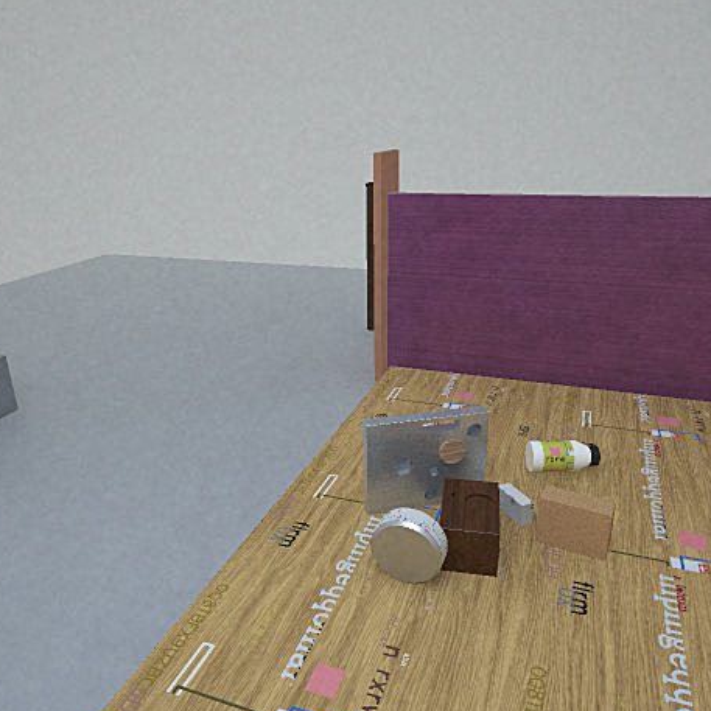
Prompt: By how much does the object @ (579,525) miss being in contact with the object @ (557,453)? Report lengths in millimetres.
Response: 126 mm

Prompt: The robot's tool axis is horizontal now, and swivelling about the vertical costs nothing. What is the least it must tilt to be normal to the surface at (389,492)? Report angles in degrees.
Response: 0°

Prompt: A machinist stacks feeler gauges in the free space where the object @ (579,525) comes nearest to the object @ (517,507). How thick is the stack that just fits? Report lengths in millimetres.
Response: 15 mm

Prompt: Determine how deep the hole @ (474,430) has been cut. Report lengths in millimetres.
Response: 16 mm

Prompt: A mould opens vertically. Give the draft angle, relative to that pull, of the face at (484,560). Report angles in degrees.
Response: 0°

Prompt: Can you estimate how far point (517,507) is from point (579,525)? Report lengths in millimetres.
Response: 88 mm

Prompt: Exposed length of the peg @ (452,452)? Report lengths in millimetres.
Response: 6 mm

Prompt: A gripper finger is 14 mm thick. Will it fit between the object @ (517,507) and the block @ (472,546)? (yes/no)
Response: yes

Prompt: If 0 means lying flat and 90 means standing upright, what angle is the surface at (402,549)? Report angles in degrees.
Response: 90°

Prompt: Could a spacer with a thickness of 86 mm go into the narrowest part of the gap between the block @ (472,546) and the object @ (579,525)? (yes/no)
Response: no

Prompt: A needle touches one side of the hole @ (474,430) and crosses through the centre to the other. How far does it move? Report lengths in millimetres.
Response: 21 mm

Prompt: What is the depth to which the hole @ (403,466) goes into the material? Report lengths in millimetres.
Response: 11 mm

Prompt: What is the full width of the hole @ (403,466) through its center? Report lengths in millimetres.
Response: 25 mm

